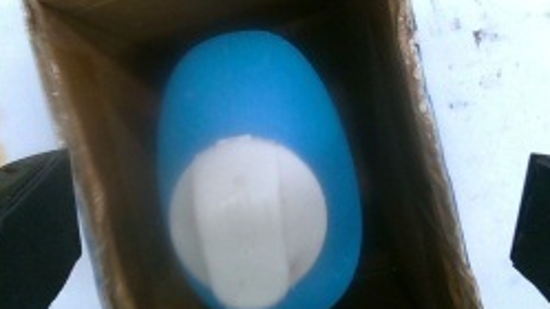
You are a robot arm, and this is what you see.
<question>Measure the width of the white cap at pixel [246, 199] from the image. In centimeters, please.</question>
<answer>3.0 cm</answer>
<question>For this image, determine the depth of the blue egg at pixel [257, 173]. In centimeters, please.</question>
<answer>9.0 cm</answer>
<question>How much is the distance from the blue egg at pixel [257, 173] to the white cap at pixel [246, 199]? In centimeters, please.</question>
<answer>0.5 cm</answer>
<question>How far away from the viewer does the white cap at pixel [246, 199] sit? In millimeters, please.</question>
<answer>89 mm</answer>
